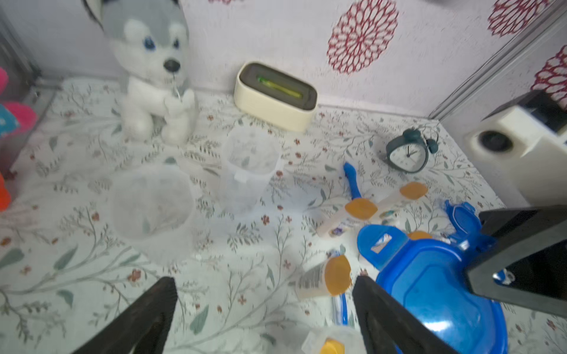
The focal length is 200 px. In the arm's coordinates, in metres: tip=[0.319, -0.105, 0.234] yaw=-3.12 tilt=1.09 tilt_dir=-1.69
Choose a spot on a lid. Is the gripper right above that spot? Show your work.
Lid: pixel (422, 279)
Spot straight below the gripper: (229, 310)
Error right in the picture ≈ 0.108 m
Error up in the picture ≈ 0.008 m
Picture right, in the arm's axes = (cos(yaw), sin(yaw)) = (cos(-3.12), sin(-3.12)) = (-1.000, -0.022)
Picture up, in the arm's axes = (-sin(yaw), cos(yaw)) = (0.022, -1.000)
Move = error right · picture right + error up · picture up = 0.108 · (-1.000, -0.022) + 0.008 · (0.022, -1.000) = (-0.108, -0.010) m
Goal = tip + move = (0.319, -0.105) + (-0.108, -0.010) = (0.211, -0.115) m
Length of the move = √((-0.108)² + (-0.010)²) = 0.108 m
Lined up (within 0.02 m)? 0.108 ≥ 0.02, so no
